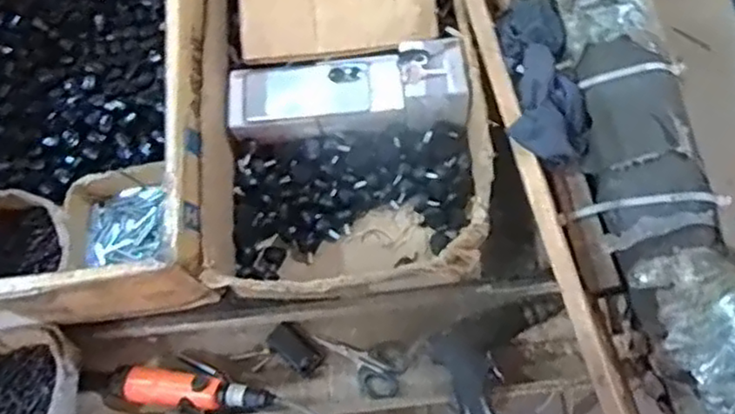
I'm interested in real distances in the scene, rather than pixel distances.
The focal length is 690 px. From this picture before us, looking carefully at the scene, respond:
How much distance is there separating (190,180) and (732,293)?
59.1cm

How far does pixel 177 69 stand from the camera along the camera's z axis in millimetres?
814

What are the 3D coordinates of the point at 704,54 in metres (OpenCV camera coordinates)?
(0.896, -0.404, 1.745)

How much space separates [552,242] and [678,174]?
0.498 feet

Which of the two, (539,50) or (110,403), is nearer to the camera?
(539,50)

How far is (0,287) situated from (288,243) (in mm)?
311

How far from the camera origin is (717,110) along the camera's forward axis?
1.75 m

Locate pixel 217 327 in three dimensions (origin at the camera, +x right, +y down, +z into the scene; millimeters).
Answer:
(-194, 157, 954)

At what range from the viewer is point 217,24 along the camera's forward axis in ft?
3.05

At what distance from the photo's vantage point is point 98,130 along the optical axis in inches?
37.76

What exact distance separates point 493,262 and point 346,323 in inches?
8.14

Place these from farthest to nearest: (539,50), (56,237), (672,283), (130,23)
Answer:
(130,23) > (56,237) > (539,50) > (672,283)

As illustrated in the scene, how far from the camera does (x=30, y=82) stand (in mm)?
998

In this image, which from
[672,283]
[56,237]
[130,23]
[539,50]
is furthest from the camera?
[130,23]

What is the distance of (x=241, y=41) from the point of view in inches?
35.93

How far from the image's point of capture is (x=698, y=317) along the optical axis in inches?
25.94

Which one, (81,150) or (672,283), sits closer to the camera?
(672,283)

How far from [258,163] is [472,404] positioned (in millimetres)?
406

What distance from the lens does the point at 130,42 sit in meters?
1.02

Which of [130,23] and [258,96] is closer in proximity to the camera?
[258,96]

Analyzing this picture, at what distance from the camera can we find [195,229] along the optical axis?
2.615 feet

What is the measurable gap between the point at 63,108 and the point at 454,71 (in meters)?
0.53

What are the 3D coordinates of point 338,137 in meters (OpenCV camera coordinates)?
(-0.036, -0.092, 0.919)
